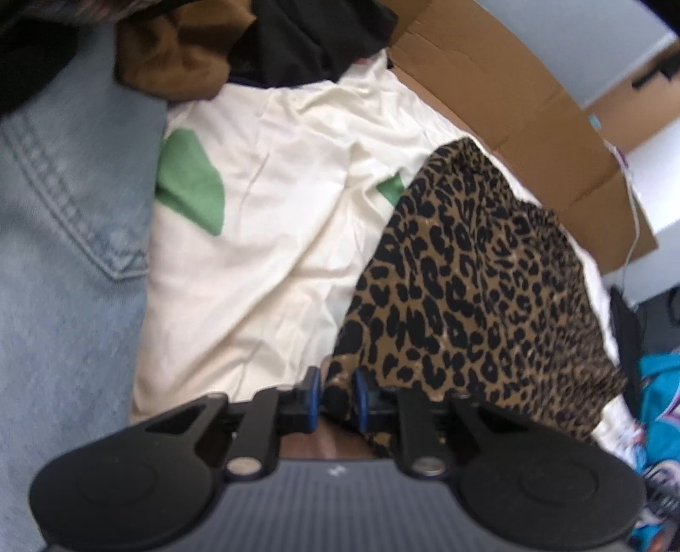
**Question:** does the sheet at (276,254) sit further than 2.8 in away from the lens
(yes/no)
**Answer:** yes

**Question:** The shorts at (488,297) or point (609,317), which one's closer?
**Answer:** the shorts at (488,297)

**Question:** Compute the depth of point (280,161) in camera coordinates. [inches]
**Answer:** roughly 7.5 in

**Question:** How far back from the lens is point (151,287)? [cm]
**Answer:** roughly 13.4 cm

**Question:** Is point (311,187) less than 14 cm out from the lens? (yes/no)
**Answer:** no

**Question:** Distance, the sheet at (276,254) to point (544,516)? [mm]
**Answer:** roughly 162 mm

